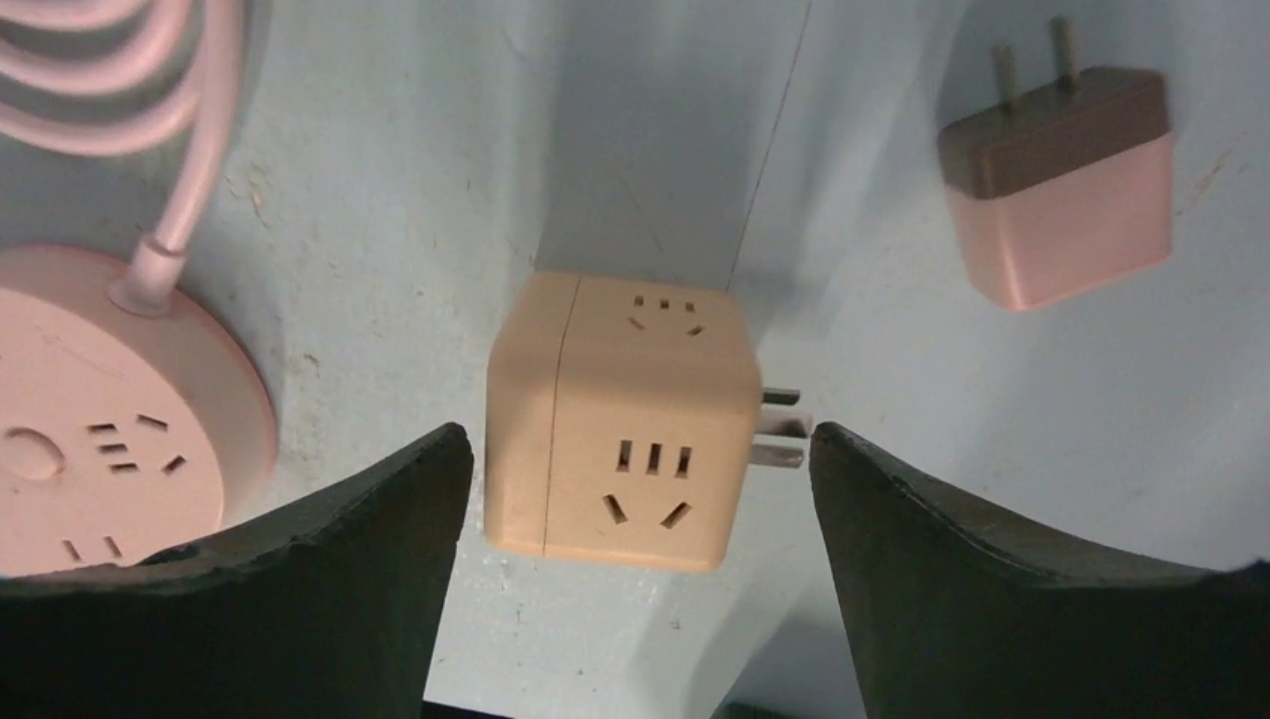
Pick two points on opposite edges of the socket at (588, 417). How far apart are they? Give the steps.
Actual size ≈ 5.4 cm
Edge pixels: (487, 407), (754, 435)
Size in the image = √((754 - 487)² + (435 - 407)²) = 268 px
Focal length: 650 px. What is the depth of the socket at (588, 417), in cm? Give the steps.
Depth = focal length · actual size / size in the image = 650 · 5.4 / 268 = 13.1 cm
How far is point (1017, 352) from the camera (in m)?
0.189
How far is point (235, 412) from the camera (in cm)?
18.1
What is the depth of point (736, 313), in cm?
16.3
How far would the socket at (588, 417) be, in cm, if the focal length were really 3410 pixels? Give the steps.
Depth = focal length · actual size / size in the image = 3410 · 5.4 / 268 = 68.7 cm
